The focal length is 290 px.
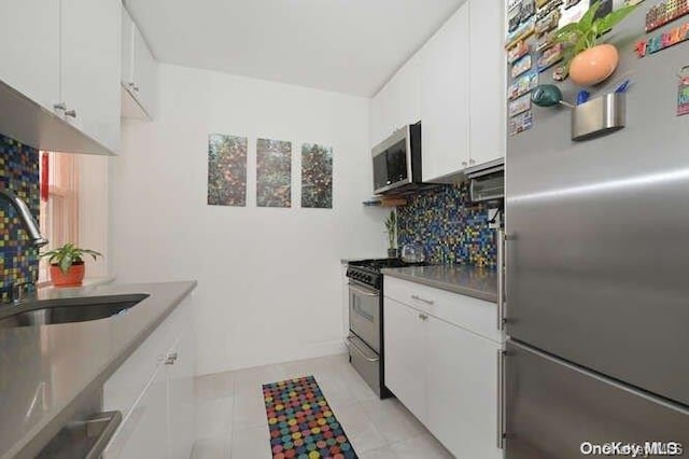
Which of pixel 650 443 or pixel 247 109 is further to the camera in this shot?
pixel 247 109

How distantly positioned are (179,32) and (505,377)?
2805 mm

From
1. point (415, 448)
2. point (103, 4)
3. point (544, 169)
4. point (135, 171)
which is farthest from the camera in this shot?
point (135, 171)

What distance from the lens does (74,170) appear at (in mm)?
2082

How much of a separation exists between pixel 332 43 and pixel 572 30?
1648 millimetres

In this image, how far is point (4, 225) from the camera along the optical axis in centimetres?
121

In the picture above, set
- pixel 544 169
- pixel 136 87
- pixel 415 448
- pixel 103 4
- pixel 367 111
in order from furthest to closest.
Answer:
pixel 367 111 → pixel 136 87 → pixel 415 448 → pixel 103 4 → pixel 544 169

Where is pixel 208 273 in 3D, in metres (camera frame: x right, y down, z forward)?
(-1.17, 0.38, 2.51)

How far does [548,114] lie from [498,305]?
0.73 m

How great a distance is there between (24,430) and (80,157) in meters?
2.41

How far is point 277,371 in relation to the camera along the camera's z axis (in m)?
2.55

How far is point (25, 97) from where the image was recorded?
34.1 inches

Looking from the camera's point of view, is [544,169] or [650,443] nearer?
[650,443]

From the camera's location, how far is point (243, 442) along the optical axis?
1.67 meters

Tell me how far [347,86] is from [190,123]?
1.46 metres

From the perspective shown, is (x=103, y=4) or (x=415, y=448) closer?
(x=103, y=4)

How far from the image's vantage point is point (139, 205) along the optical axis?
2338mm

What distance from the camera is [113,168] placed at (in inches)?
89.3

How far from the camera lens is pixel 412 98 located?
7.32ft

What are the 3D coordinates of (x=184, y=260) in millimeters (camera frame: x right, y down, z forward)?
(-1341, 257, 2445)

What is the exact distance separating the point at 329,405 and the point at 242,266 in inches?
53.0

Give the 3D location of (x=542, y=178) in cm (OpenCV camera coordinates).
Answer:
(71, -18, 104)

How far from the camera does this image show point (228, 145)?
2.57m
